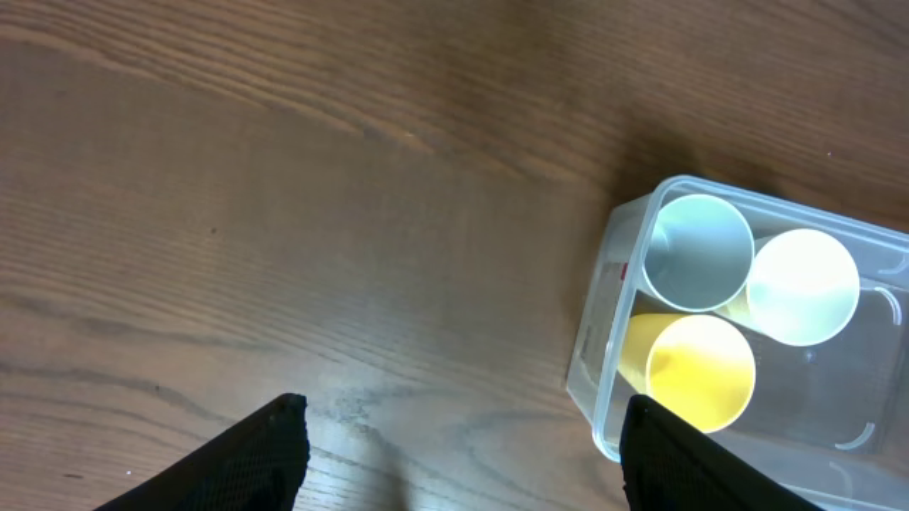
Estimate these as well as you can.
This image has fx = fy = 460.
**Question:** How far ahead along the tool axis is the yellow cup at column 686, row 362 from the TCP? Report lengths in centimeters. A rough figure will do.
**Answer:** 19 cm.

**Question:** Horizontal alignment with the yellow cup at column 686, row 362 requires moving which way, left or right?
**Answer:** Right.

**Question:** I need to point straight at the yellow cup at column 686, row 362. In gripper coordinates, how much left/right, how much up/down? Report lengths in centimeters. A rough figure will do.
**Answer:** 16 cm right, 14 cm down.

